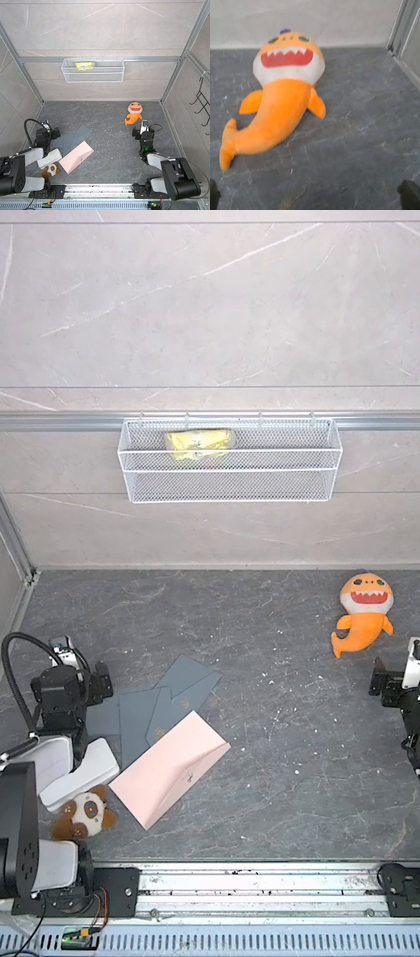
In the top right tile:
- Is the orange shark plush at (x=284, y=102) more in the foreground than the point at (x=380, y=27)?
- Yep
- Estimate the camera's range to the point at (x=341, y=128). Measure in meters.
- About 0.294 m
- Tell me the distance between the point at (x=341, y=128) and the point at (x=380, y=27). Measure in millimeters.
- About 344 mm
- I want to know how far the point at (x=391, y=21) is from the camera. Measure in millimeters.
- About 492 mm
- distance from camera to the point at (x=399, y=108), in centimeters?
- About 33.1 cm
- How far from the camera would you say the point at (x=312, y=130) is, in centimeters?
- About 28.7 cm
